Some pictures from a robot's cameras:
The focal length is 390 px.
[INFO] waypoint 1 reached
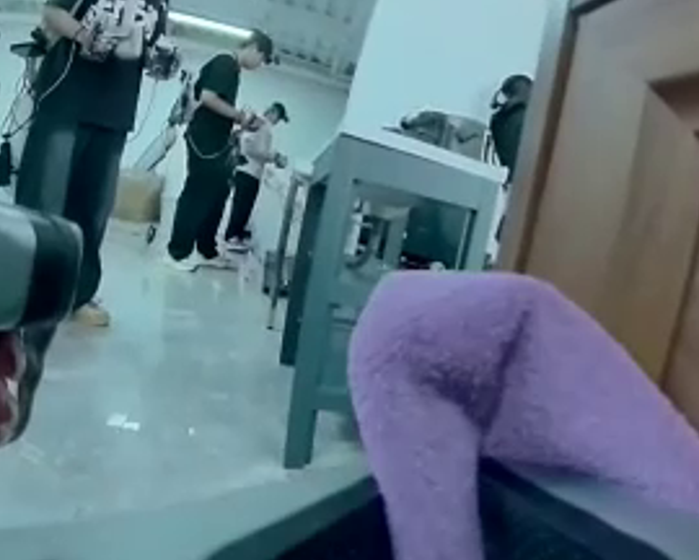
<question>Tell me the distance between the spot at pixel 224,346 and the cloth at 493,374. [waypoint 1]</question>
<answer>About 1621 millimetres</answer>
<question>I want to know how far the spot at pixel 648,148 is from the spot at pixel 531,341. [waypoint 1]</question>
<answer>About 56 millimetres</answer>
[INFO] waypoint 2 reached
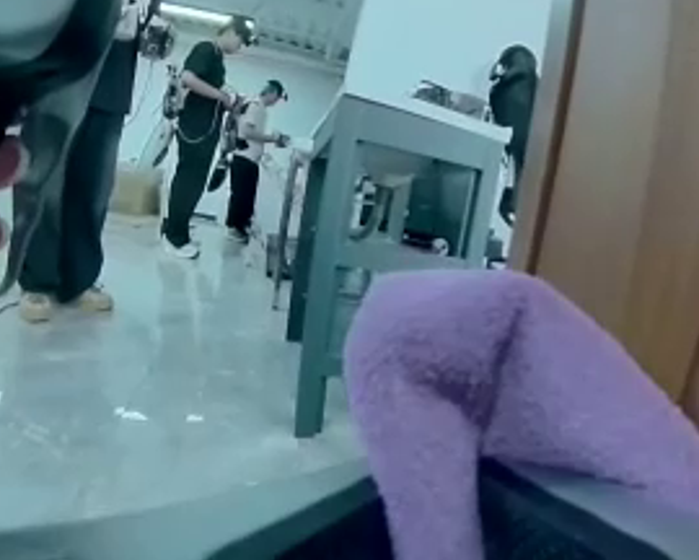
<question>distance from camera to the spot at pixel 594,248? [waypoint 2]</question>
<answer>About 86 millimetres</answer>
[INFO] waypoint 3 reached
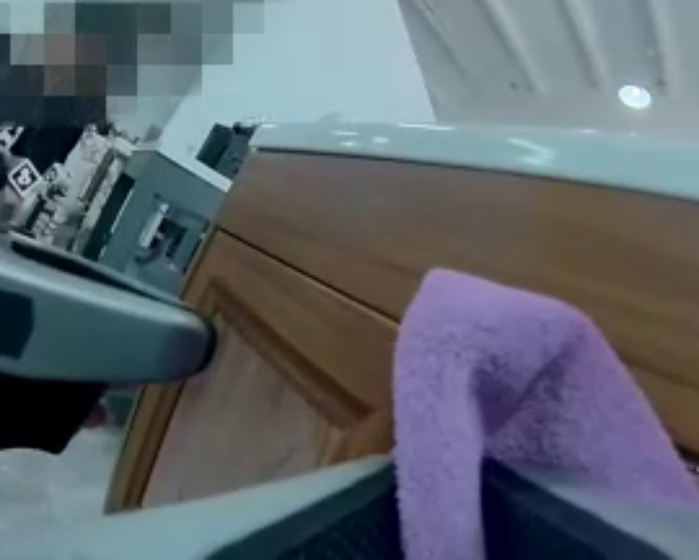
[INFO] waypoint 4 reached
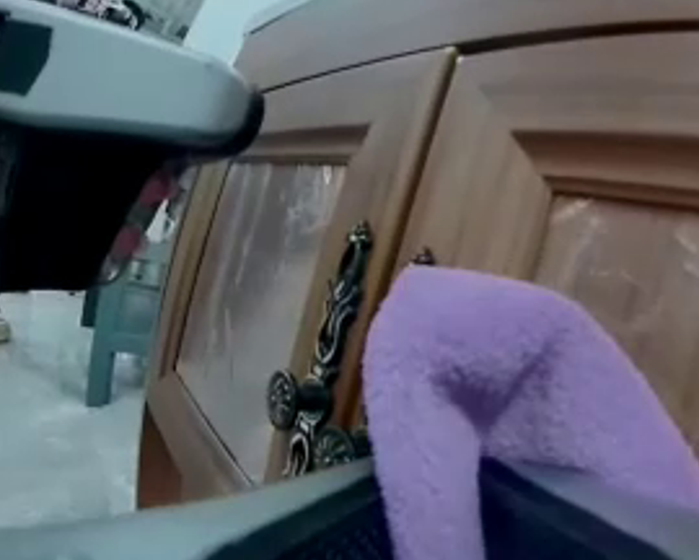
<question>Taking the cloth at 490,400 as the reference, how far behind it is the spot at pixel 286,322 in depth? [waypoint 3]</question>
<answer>About 124 millimetres</answer>
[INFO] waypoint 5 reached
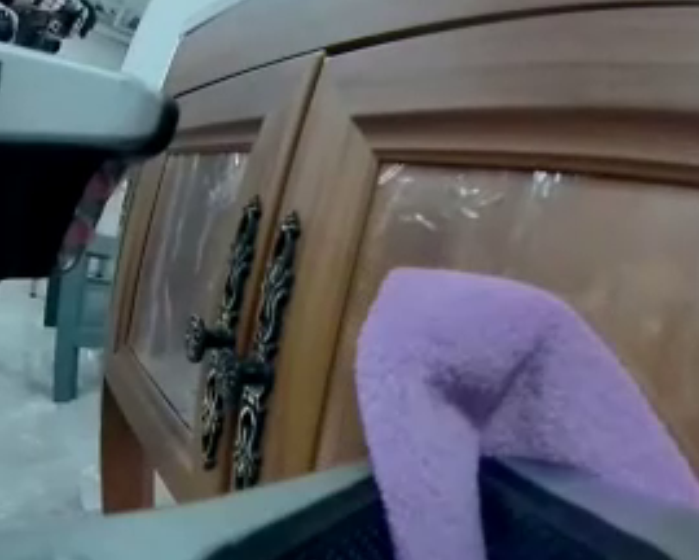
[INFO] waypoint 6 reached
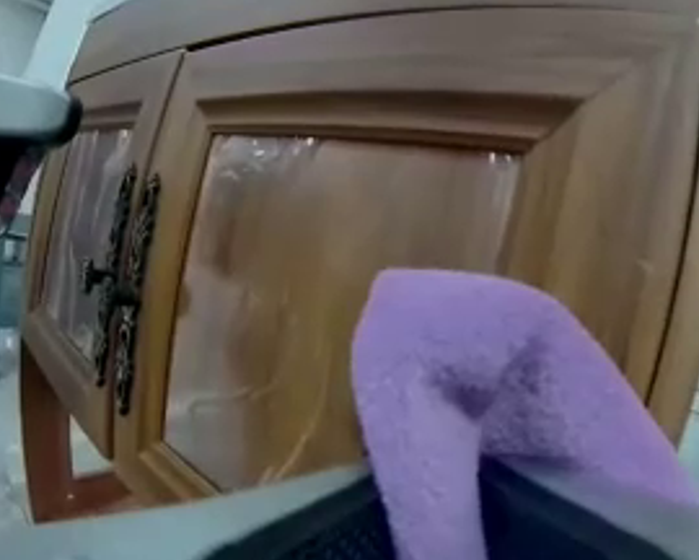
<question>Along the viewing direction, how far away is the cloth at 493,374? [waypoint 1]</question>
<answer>About 85 millimetres</answer>
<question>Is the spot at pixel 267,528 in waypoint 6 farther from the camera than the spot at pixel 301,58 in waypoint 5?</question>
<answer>Nope</answer>
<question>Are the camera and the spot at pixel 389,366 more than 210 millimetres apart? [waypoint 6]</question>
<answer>Nope</answer>
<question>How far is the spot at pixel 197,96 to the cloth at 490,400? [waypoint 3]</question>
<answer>About 3050 millimetres</answer>
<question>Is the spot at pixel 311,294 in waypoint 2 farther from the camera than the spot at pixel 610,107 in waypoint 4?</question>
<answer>Yep</answer>
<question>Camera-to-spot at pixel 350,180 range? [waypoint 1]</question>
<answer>About 807 millimetres</answer>
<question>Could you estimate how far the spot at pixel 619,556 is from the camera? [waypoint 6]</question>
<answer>About 48 millimetres</answer>
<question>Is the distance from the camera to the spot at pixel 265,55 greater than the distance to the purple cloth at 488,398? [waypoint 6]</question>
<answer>Yep</answer>
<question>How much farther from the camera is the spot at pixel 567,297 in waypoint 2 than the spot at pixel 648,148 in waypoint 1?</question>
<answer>23 millimetres</answer>
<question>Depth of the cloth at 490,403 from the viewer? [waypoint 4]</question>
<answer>About 89 millimetres</answer>
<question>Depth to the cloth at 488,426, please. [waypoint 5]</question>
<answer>About 90 millimetres</answer>
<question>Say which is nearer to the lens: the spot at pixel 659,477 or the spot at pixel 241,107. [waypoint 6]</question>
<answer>The spot at pixel 659,477</answer>
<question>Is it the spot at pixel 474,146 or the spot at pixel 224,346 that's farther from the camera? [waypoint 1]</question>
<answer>The spot at pixel 474,146</answer>
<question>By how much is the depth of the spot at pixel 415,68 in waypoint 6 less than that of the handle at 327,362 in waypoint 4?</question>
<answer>27 millimetres</answer>
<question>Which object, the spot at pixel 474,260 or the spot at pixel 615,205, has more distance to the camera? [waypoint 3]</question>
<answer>The spot at pixel 474,260</answer>
